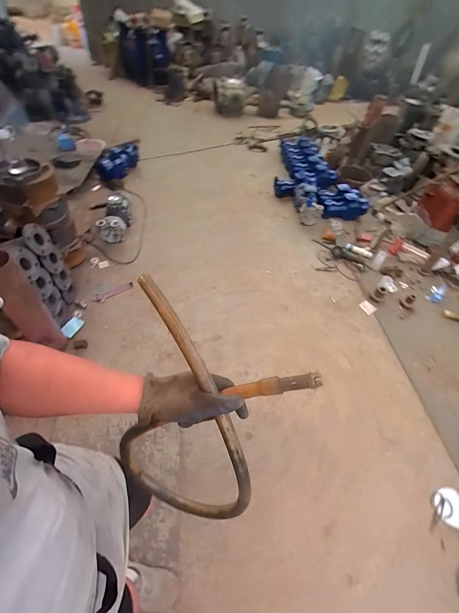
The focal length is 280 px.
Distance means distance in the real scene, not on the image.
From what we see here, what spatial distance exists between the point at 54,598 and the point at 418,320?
257.5cm

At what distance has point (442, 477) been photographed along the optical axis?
5.106 ft

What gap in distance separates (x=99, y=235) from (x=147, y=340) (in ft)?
3.745

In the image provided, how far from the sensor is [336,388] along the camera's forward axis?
1.836m

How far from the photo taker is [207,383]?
1.426 ft

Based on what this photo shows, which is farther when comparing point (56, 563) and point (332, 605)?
point (332, 605)

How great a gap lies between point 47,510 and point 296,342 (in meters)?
1.856

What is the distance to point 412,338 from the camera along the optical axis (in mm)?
2149

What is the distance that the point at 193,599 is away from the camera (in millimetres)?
1159

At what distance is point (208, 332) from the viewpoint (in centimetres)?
198.6

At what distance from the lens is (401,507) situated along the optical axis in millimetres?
1441

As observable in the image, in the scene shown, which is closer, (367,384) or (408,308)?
(367,384)

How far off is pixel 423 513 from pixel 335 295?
1466 millimetres

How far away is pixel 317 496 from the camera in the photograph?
55.13 inches

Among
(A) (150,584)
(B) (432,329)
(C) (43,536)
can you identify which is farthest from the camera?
(B) (432,329)

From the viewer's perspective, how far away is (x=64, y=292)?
2005 mm

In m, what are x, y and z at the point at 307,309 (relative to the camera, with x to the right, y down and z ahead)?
(0.616, 0.025, 2.241)

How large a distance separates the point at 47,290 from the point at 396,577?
2.321 meters

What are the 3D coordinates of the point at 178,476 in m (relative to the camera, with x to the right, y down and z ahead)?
(-0.256, 0.860, 1.438)

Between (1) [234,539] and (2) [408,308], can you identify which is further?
(2) [408,308]

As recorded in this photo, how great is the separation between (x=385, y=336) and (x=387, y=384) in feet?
1.349

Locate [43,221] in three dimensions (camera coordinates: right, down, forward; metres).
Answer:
(-1.320, -0.604, 2.006)

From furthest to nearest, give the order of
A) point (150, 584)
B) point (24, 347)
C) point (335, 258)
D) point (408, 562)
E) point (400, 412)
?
1. point (335, 258)
2. point (400, 412)
3. point (408, 562)
4. point (150, 584)
5. point (24, 347)
